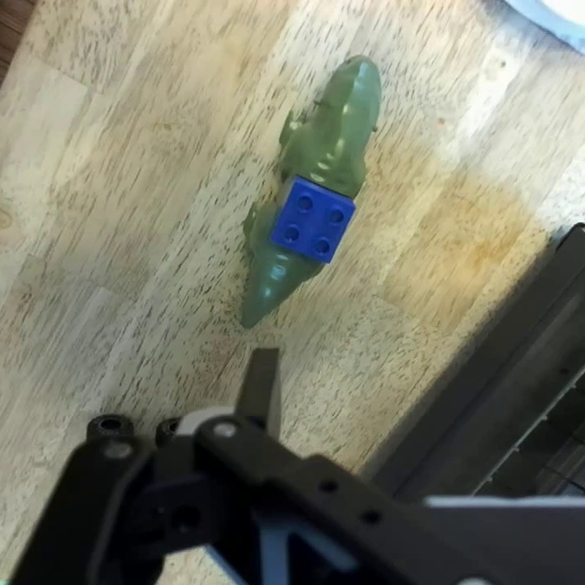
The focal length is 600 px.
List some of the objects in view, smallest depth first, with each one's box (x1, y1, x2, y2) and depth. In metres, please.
1. blue toy block: [271, 176, 355, 263], 0.292 m
2. green toy crocodile: [240, 56, 381, 327], 0.297 m

